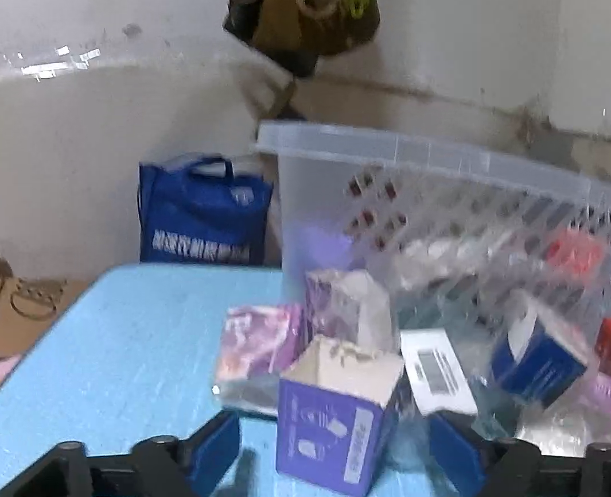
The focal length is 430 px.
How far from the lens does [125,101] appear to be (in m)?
0.788

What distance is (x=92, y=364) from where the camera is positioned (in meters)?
0.222

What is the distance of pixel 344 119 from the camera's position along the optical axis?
0.983 metres

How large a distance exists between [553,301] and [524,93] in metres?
1.174

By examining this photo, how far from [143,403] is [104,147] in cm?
74.7

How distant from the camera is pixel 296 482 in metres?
0.154

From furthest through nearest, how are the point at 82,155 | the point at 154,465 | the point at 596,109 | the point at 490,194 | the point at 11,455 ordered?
the point at 596,109 > the point at 82,155 > the point at 490,194 > the point at 11,455 > the point at 154,465

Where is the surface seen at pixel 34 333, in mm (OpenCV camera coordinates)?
(-541, 144, 717)

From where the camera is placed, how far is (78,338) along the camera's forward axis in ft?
0.812

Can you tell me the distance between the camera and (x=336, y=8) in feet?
2.097

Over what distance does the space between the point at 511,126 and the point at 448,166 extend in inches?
46.07

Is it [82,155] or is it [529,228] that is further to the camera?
[82,155]

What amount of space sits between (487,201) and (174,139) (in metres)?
0.770

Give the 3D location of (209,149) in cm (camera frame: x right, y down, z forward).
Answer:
(-20.4, -21.6, 88.8)

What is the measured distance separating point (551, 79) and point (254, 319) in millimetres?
1399

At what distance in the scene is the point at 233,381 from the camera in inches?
6.94

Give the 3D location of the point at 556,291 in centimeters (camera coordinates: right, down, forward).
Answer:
(15.5, 2.2, 23.3)

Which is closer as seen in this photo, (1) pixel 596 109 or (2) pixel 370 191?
(2) pixel 370 191

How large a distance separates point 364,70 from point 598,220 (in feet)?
2.811

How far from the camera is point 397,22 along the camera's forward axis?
3.115ft

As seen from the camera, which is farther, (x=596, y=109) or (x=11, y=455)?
(x=596, y=109)

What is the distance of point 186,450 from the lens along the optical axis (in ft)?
0.331

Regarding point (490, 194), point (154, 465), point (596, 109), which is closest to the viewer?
point (154, 465)
